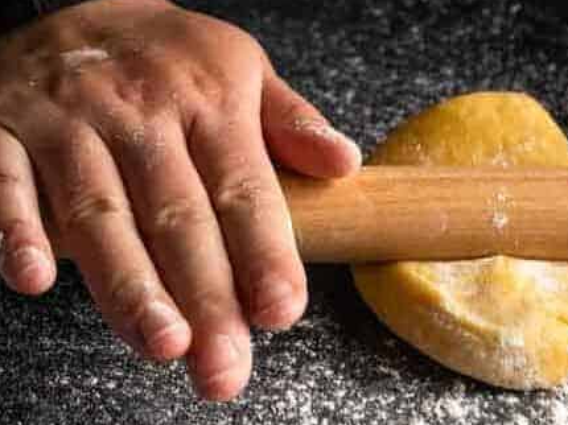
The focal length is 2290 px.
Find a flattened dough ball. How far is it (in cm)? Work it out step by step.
Pixel: (493, 288)
Edge pixels: (456, 98), (522, 386)
Size in the image = sqrt((522 - 456)^2 + (386 - 98)^2) = 295 px
Real size: about 11.7 cm
Distance = focal length * real size / size in the image = 2290 * 11.7 / 295 = 90.8 cm
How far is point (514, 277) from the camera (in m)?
0.907
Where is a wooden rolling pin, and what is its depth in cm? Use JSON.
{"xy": [543, 218], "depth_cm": 91.5}
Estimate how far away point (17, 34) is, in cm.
96.2
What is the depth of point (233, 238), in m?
0.874
